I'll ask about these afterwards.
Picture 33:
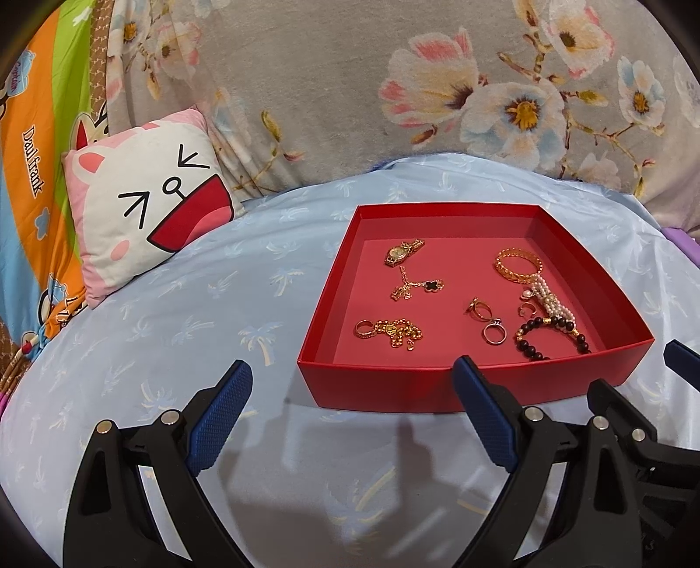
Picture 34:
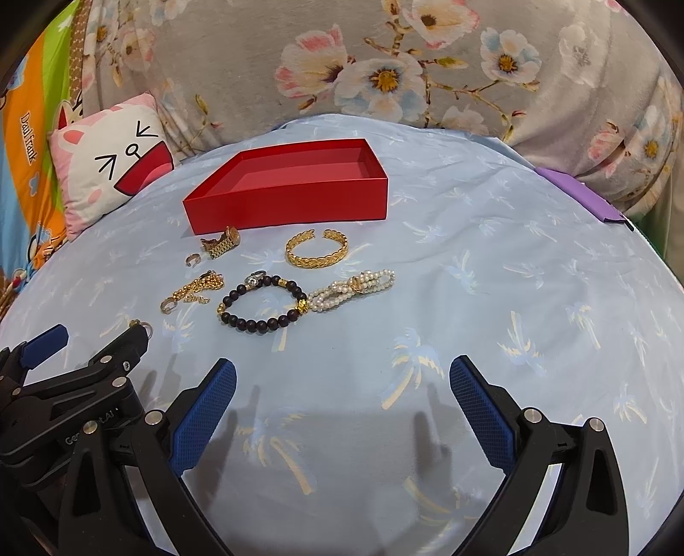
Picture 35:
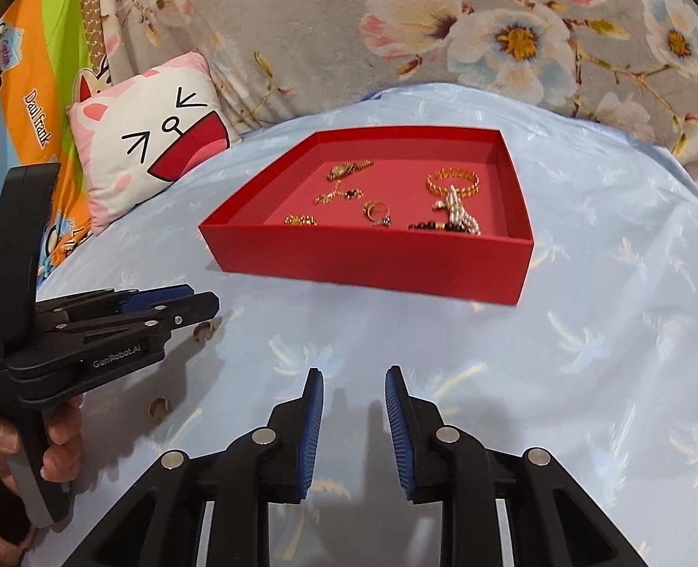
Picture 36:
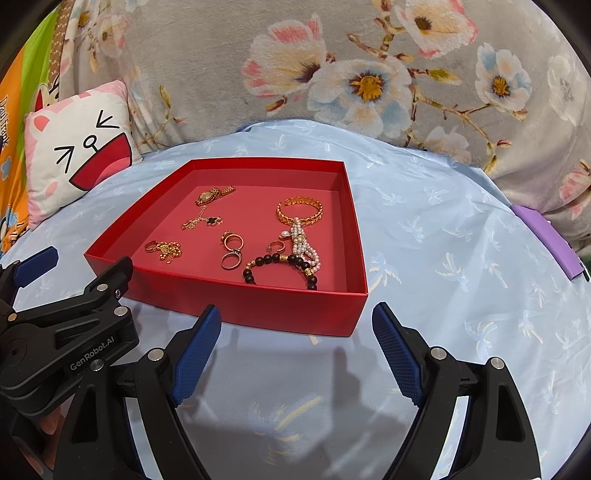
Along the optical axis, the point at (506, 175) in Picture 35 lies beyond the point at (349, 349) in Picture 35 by 72 mm.
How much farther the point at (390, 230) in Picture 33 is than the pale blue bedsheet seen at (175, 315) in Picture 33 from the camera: 66 mm.
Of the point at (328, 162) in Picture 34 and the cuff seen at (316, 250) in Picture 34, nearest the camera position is the cuff seen at (316, 250) in Picture 34.
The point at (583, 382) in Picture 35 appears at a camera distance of 125 mm.
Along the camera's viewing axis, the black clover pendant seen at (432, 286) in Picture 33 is 248 mm out.
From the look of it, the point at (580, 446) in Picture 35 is 100 mm from the camera.
